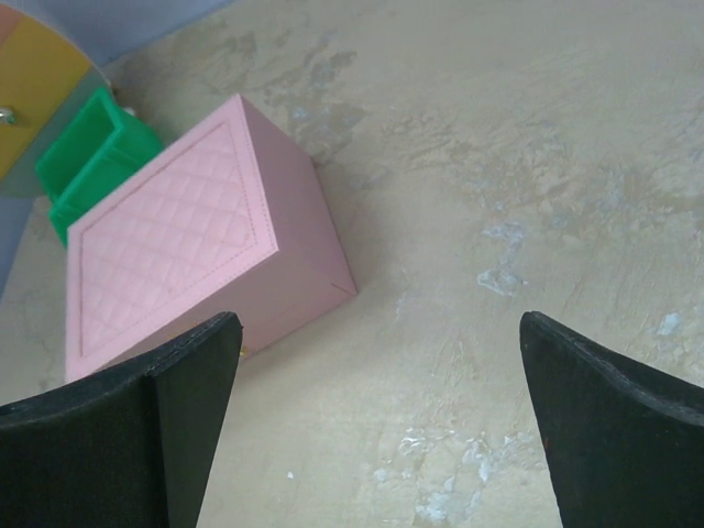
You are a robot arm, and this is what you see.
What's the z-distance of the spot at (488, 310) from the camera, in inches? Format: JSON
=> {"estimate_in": 13.5}
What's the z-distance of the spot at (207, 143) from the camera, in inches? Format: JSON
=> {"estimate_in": 16.3}
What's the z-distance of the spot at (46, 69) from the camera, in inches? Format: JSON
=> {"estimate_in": 23.5}
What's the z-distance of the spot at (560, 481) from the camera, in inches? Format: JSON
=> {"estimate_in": 4.4}
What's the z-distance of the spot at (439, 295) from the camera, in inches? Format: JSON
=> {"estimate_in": 14.5}
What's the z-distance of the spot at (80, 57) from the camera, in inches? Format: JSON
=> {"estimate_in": 24.1}
